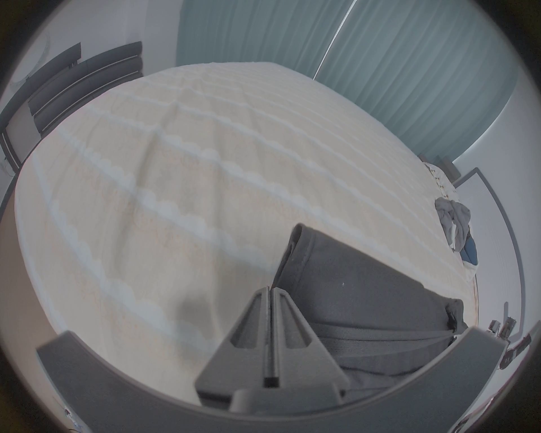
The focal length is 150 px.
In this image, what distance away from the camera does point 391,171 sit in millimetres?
319

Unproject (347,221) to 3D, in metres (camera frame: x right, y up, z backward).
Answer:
(0.099, -0.006, -0.171)

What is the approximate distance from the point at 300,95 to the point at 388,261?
499 millimetres

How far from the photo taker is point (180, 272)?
0.094 meters

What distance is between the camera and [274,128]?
21.8 cm

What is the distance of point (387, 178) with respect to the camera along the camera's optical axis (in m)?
0.285

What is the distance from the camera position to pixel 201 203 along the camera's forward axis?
0.407 feet

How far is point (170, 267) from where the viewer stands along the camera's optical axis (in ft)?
0.305

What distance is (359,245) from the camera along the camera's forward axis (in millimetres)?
160

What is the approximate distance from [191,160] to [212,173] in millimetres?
31

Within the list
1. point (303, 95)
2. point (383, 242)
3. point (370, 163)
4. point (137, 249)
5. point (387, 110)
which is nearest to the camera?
point (137, 249)

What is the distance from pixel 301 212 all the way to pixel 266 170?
0.065 meters

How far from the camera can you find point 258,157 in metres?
0.173

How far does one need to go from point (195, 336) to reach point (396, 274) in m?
0.243

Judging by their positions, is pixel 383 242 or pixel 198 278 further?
pixel 383 242

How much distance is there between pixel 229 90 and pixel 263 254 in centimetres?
35.0

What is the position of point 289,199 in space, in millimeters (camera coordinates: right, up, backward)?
(22, 19, -158)

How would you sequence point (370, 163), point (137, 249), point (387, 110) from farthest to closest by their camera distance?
point (387, 110) → point (370, 163) → point (137, 249)

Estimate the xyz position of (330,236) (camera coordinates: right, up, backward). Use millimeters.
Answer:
(67, -22, -151)

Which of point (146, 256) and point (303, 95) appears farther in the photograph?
point (303, 95)

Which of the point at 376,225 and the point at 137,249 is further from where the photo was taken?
the point at 376,225

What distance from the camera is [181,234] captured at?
0.107 m

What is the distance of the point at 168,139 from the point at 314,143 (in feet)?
0.733
